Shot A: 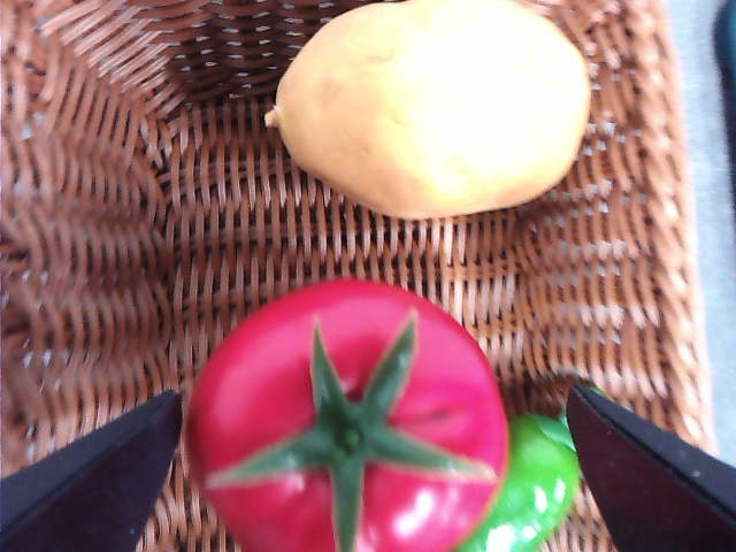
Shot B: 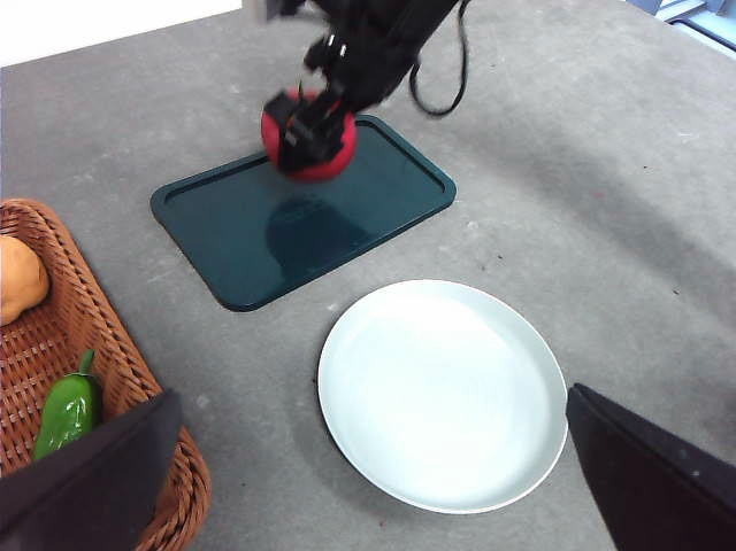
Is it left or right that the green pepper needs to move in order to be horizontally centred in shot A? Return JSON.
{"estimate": "left"}
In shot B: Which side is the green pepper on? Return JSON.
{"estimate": "left"}
